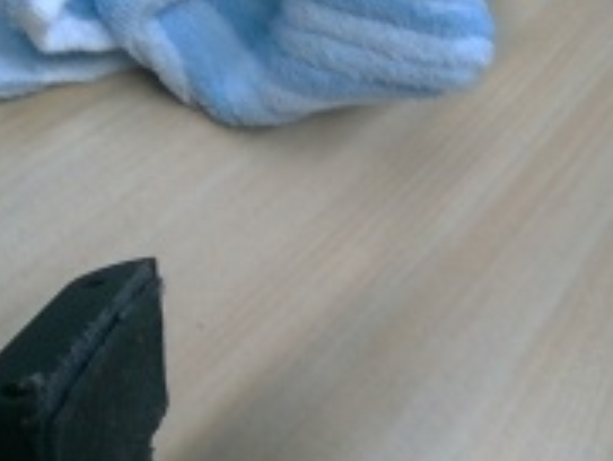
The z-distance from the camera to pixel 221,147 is 17.3 centimetres.
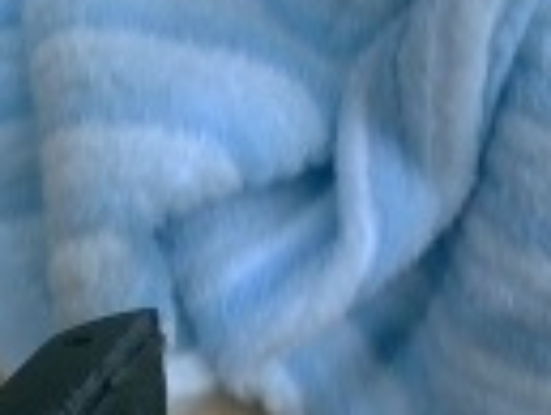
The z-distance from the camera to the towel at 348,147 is 14.6 centimetres.
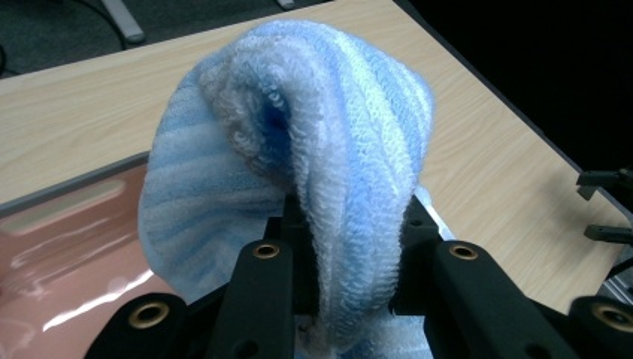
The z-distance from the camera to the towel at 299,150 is 8.1 centimetres.
